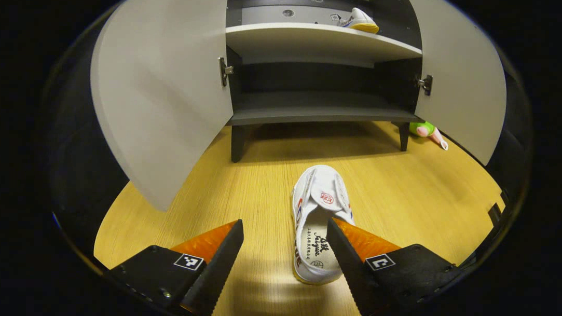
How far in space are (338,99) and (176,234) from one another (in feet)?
1.83

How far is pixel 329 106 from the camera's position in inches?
15.42

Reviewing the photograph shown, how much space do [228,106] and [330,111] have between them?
234mm

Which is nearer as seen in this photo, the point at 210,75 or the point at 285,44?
the point at 210,75

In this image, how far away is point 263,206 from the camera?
0.30 meters

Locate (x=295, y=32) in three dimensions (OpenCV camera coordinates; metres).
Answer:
(0.024, -0.293, 0.246)

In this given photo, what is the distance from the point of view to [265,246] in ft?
0.74

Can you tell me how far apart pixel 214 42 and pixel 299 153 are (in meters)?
0.35

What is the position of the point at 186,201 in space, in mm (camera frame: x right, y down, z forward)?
(-207, 108, 307)

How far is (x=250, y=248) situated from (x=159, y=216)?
0.22 meters

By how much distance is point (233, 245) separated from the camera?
12.0 centimetres

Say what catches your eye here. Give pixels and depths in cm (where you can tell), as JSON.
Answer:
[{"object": "white sneaker", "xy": [318, 222]}, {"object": "wood floor", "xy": [208, 187], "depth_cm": 34.5}]

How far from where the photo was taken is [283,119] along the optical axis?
364 millimetres

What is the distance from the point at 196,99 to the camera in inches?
7.63

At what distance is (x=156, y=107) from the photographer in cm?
11.9

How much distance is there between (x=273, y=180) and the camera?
0.35 meters
